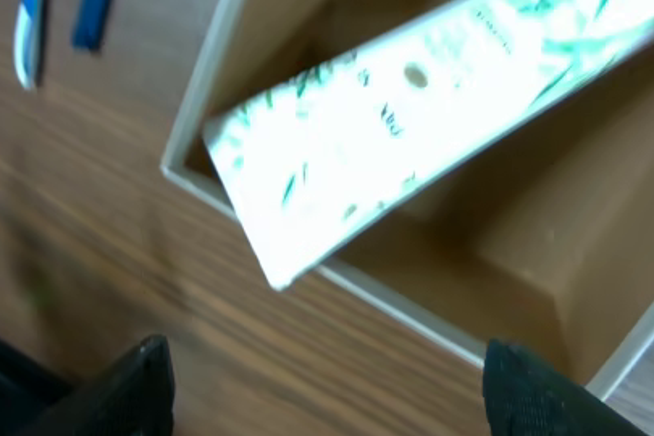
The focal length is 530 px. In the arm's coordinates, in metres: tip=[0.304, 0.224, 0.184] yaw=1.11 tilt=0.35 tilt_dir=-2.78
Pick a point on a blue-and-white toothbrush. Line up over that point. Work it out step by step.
Blue-and-white toothbrush: pixel (29, 12)
Where the gripper would land: (439, 168)
Offset right in the picture: about -0.259 m
Offset up in the picture: about 0.087 m
Picture right, in the arm's axes = (cos(yaw), sin(yaw)) = (cos(1.11), sin(1.11)) = (0.445, 0.896)
Picture up, in the arm's axes = (-sin(yaw), cos(yaw)) = (-0.896, 0.445)
Move = offset right * picture right + offset up * picture up = -0.259 * (0.445, 0.896) + 0.087 * (-0.896, 0.445) = (-0.193, -0.193) m
Target = tip + move = (0.304, 0.224) + (-0.193, -0.193) = (0.111, 0.031) m
Distance to move = sqrt((-0.193)^2 + (-0.193)^2) = 0.273 m
Lined up already (within 0.02 m)? 0.273 >= 0.02, so no
